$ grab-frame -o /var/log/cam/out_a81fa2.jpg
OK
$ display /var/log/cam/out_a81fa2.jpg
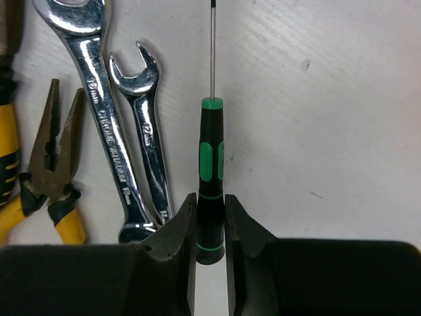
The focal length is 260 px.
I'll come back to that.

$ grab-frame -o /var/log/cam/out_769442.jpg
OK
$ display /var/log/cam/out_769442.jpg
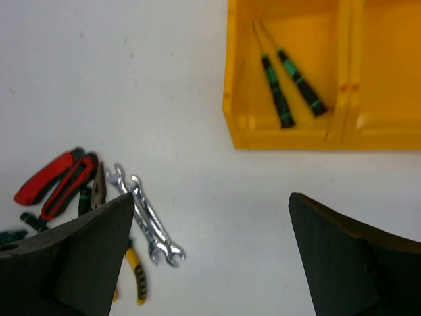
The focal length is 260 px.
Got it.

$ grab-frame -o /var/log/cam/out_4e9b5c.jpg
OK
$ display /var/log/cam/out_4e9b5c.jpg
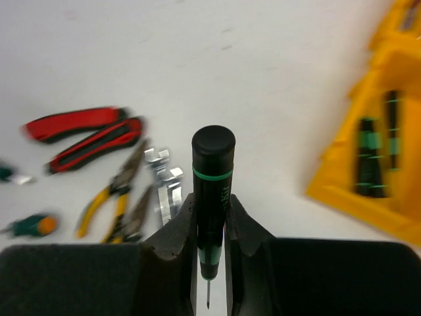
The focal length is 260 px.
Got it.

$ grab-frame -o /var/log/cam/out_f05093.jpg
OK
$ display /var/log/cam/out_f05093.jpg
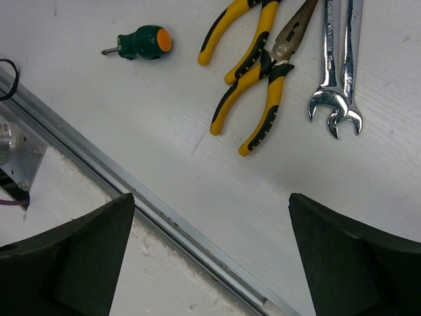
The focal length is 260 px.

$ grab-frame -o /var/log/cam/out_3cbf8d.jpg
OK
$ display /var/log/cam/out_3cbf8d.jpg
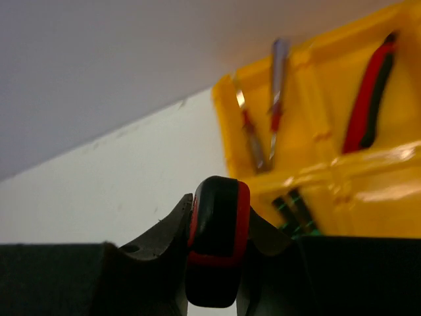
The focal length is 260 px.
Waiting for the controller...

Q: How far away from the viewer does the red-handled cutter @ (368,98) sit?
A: 31.2 cm
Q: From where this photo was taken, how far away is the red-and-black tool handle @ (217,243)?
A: 8.2 cm
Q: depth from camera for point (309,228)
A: 33.7 cm
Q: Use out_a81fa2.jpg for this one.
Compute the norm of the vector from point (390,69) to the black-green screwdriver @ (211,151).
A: 9.7 cm
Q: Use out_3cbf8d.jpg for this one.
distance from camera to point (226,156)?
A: 33.3 cm
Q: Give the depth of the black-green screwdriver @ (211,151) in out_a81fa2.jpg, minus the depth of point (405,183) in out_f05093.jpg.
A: -10.3 cm
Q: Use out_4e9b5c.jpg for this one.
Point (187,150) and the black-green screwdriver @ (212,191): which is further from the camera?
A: Point (187,150)
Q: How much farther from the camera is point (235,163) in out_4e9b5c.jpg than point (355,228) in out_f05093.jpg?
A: 25.1 cm
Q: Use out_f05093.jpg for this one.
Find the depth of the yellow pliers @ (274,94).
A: 24.0 cm
